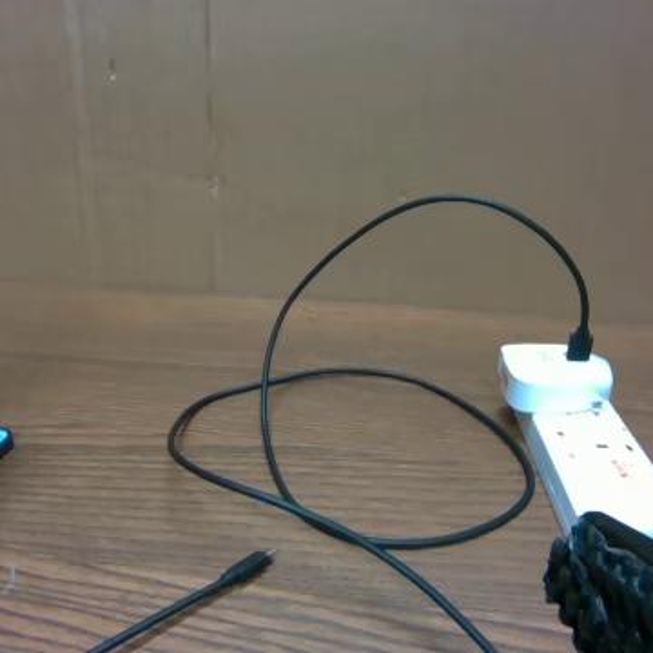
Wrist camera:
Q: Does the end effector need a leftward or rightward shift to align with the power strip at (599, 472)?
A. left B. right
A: B
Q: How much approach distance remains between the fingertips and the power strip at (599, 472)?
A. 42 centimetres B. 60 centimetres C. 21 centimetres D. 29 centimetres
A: C
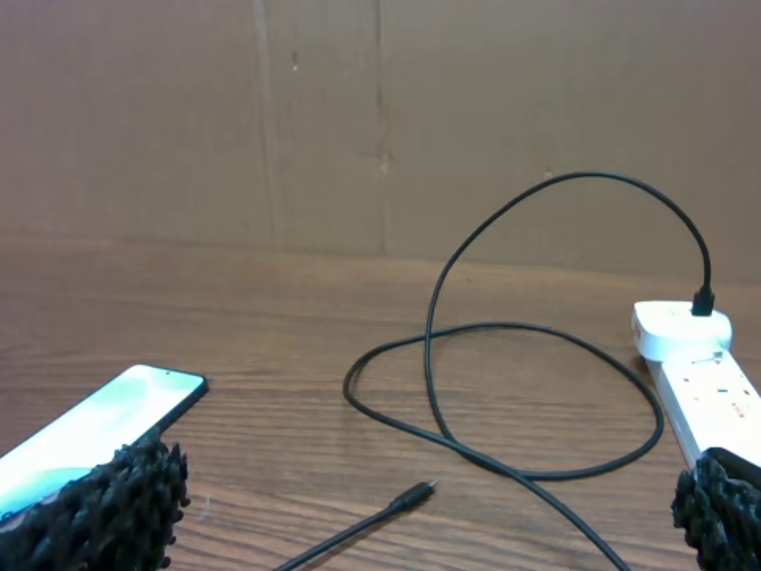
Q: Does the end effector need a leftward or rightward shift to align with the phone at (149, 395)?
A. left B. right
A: A
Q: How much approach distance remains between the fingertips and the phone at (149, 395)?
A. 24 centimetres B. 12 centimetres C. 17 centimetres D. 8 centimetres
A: A
